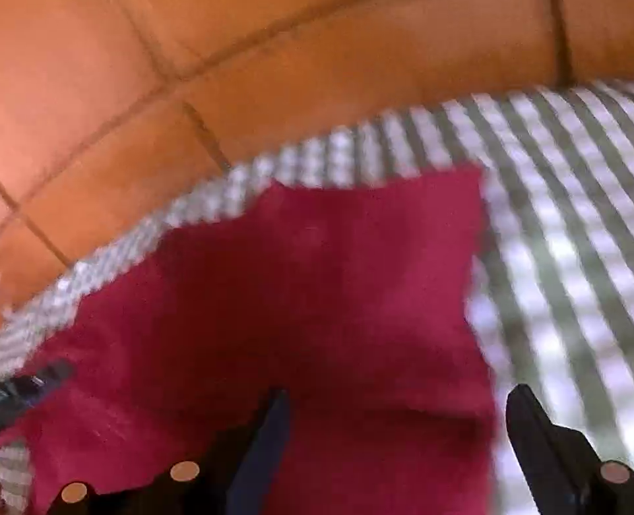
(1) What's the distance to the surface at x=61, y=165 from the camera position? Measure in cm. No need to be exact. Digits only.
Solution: 51
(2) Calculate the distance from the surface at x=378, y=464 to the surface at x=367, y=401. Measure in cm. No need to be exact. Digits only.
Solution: 3
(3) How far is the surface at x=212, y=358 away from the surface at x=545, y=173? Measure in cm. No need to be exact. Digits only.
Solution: 27
